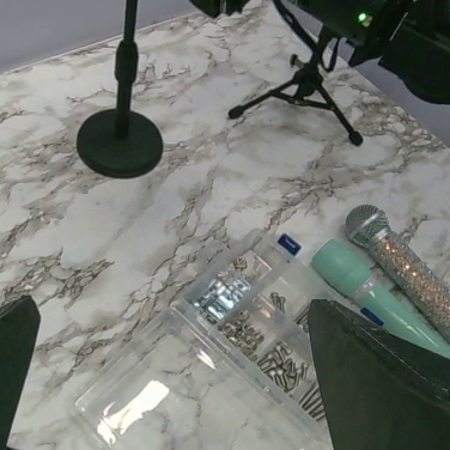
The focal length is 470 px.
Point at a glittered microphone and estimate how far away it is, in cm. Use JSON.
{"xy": [369, 230], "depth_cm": 55.8}
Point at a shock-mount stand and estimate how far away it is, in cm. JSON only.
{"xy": [308, 80], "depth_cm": 65.5}
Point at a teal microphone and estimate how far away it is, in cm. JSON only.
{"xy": [340, 266], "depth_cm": 52.5}
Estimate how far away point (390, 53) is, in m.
0.319
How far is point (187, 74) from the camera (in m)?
0.707
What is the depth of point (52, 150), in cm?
58.4
